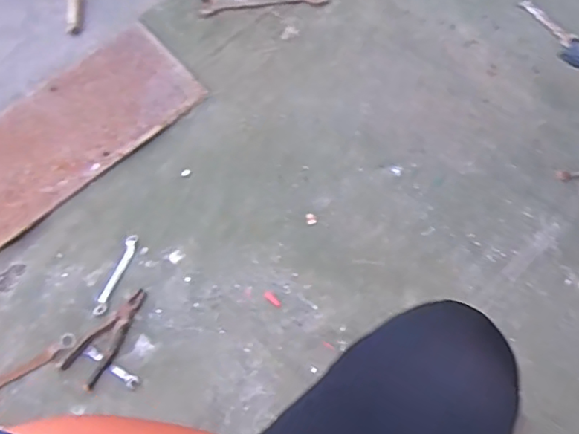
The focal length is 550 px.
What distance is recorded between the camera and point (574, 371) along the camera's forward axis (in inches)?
29.03

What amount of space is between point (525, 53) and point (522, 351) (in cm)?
52.9

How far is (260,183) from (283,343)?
281mm

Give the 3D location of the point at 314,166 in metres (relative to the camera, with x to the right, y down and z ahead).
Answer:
(0.046, -0.088, 0.962)

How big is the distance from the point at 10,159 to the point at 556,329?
99.4 cm

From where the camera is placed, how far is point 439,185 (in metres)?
0.89

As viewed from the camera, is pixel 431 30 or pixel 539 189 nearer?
pixel 539 189

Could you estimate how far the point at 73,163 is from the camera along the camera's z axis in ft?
3.48

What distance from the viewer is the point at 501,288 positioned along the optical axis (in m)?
0.80

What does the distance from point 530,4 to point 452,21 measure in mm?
142

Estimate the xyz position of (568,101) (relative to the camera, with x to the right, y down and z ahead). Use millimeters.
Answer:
(475, -196, 898)

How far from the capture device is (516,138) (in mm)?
897

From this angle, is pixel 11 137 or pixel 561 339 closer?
pixel 561 339

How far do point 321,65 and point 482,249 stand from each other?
45.2 centimetres

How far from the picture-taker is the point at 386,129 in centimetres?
94.9

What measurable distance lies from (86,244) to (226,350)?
319 mm

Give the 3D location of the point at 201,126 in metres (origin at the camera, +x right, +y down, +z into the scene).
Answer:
(-0.158, -0.164, 1.039)

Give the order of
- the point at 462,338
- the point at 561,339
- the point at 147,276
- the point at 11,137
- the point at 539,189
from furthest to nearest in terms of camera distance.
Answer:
the point at 11,137, the point at 147,276, the point at 539,189, the point at 561,339, the point at 462,338

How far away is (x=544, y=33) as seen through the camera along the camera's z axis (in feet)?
3.15

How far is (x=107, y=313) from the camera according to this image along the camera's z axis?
0.92 meters

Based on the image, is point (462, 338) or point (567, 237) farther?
point (567, 237)

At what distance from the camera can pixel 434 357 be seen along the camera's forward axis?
34.6cm

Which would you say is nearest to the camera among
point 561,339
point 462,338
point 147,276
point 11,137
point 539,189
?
point 462,338
